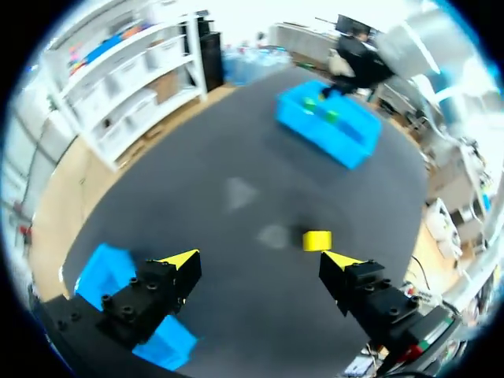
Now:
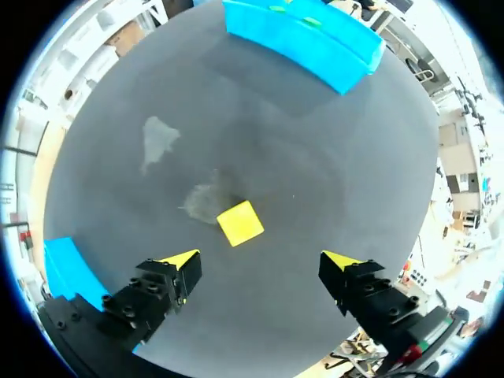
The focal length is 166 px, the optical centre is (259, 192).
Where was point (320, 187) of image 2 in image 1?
[338, 227]
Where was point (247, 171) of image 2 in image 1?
[298, 218]
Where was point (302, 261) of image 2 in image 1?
hidden
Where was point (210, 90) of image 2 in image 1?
[272, 166]
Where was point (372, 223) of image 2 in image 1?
[373, 249]
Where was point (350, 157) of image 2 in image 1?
[355, 209]
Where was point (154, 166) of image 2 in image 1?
[237, 210]
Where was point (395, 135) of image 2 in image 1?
[386, 190]
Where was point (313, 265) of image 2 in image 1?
hidden
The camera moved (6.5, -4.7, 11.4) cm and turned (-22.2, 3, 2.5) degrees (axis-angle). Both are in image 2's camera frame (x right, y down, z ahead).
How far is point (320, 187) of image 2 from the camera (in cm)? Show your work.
Match in image 1: (338, 227)
Lens distortion: too large to triangulate
Depth by eye: about 18.0 cm
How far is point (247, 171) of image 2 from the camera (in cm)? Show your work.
Match in image 1: (298, 218)
Lens distortion: small
Without the rotation = (298, 218) rotated by (22.2, -3, -2.5) degrees = (289, 151)
Shift in x = 289 - 247 = 42 px
Pixels from centre = 289 - 259 = 30 px
Depth = (focal length * move right - pixels from centre * move ahead) / shift = (166 * 6.5 - 30 * 11.4) / 42 = (1079 - 342) / 42 = 737 / 42 = 17.5 cm
